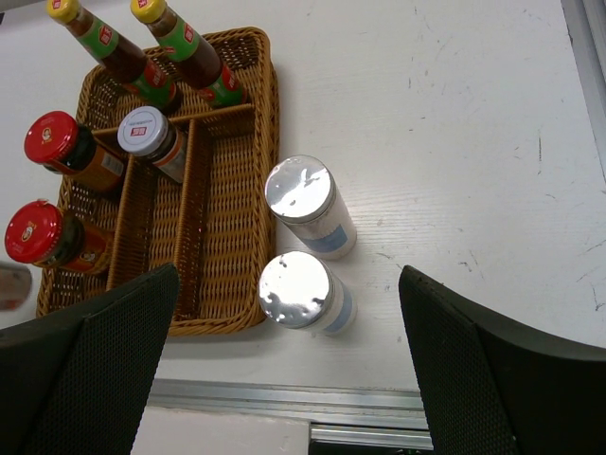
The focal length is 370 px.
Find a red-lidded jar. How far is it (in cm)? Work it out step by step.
Pixel: (44, 237)
Edge pixels: (52, 268), (66, 213)
Apparent size = sqrt((66 - 52)^2 + (268 - 213)^2) = 57 px
Physical size ≈ 6.0 cm
Depth = focal length * physical size / apparent size = 370 * 6.0 / 57 = 38.9 cm
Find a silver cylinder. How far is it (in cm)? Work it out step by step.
Pixel: (304, 198)
Edge pixels: (291, 229), (335, 185)
Apparent size = sqrt((335 - 291)^2 + (229 - 185)^2) = 62 px
Physical size ≈ 5.4 cm
Depth = focal length * physical size / apparent size = 370 * 5.4 / 62 = 32.2 cm
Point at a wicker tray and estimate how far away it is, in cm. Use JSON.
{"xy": [211, 227], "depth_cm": 47.9}
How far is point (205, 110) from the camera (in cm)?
54.1
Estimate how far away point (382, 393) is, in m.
0.38
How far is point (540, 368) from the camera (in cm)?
6.2
